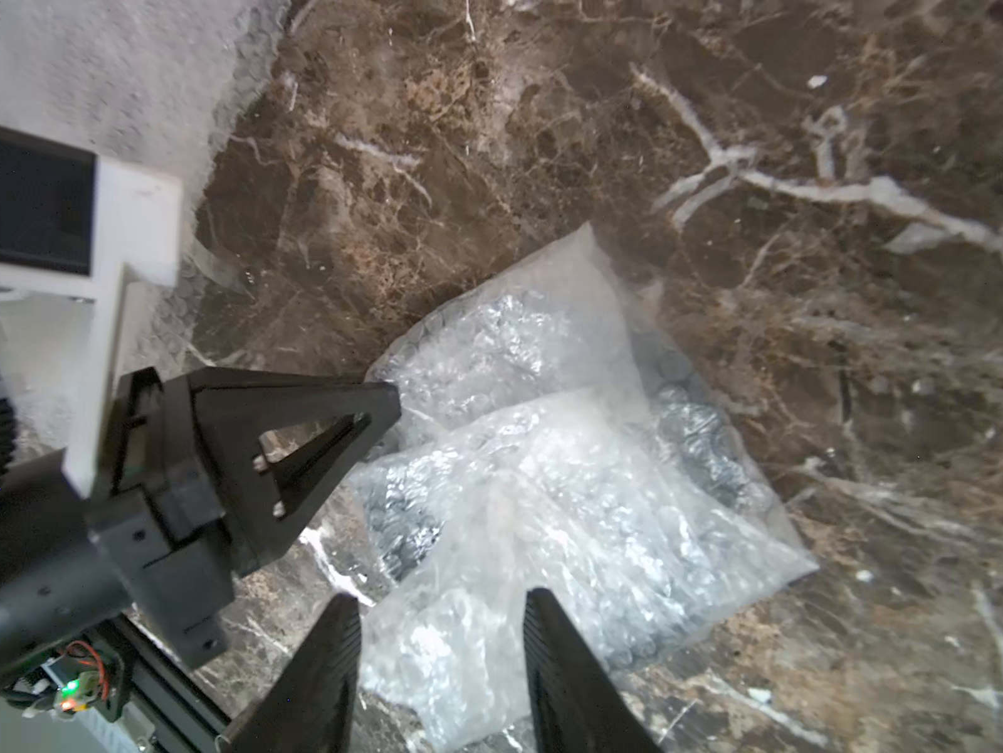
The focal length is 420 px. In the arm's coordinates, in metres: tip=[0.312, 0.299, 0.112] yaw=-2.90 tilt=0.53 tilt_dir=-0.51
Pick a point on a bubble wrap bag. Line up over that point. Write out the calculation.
Bubble wrap bag: pixel (561, 469)
Going straight down, the gripper lands at: (520, 489)
Error right in the picture: about 0.015 m
Error up in the picture: about 0.010 m
Picture right, in the arm's axes = (cos(yaw), sin(yaw)) = (cos(-2.90), sin(-2.90)) = (-0.971, -0.239)
Picture up, in the arm's axes = (-sin(yaw), cos(yaw)) = (0.239, -0.971)
Move = error right * picture right + error up * picture up = 0.015 * (-0.971, -0.239) + 0.010 * (0.239, -0.971) = (-0.012, -0.013) m
Target = tip + move = (0.312, 0.299) + (-0.012, -0.013) = (0.300, 0.286) m
Distance to move = sqrt((-0.012)^2 + (-0.013)^2) = 0.018 m
Lined up already (within 0.02 m)? 0.018 < 0.02, so yes
